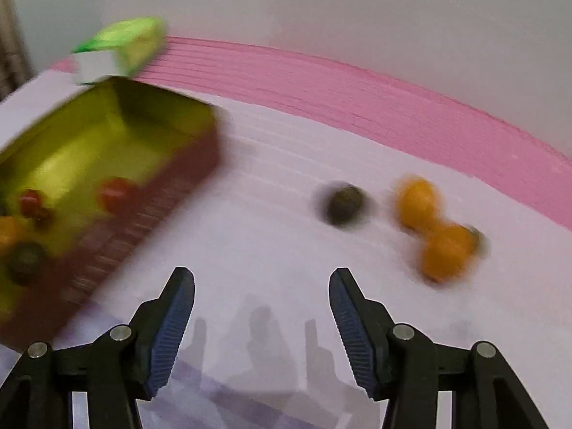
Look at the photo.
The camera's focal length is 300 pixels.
Which horizontal direction should the pink strip be moved so that it is in the centre of the image, not off to one side?
Answer:
left
The gripper's maximum opening is 6 cm. Is the dark fruit located at x=343, y=203 too wide to go between the fingers?
Answer:
no
Is the pink strip closer to the camera than the dark fruit located at x=343, y=203? Answer closer if so, farther if not.
Answer:
farther
To reach the dark fruit located at x=343, y=203 in this image, which way should the pink strip go vertically?
Answer:
down
